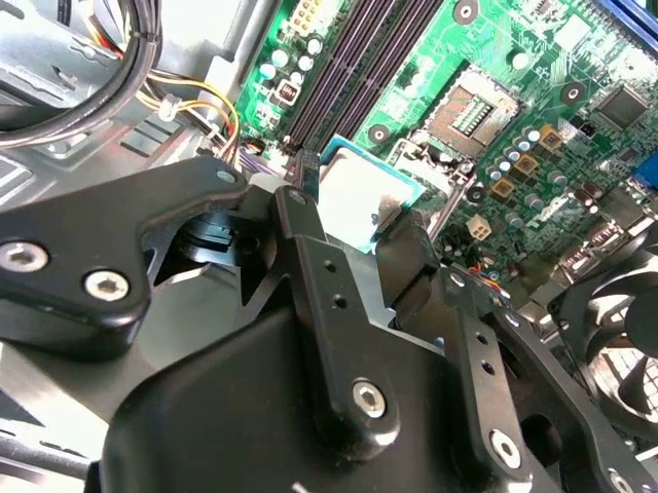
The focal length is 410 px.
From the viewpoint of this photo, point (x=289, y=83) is 8.5 inches away.
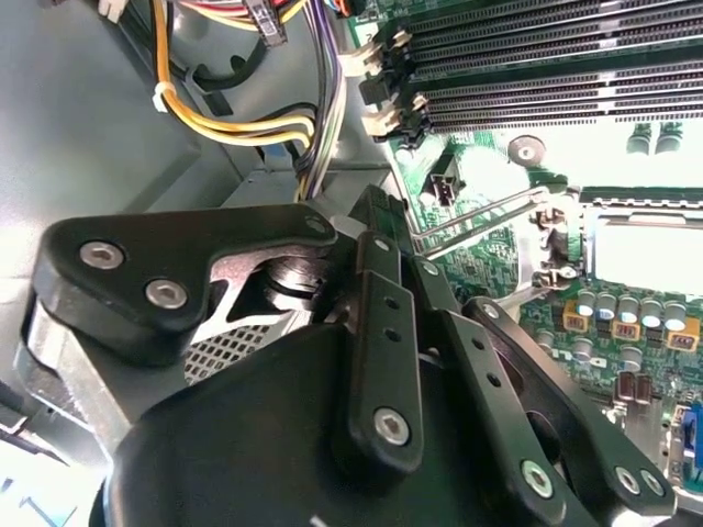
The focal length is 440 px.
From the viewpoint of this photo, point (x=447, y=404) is 3.4 inches away.
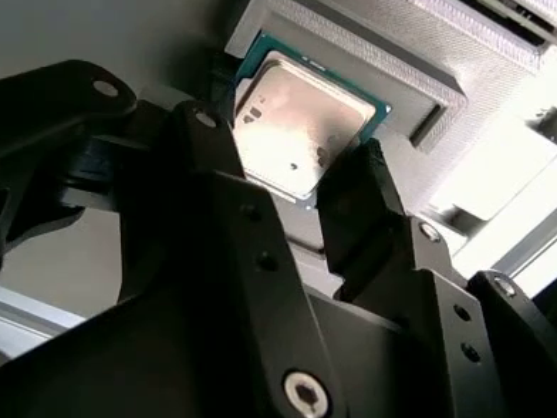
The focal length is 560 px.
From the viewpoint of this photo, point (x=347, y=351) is 3.4 inches away.
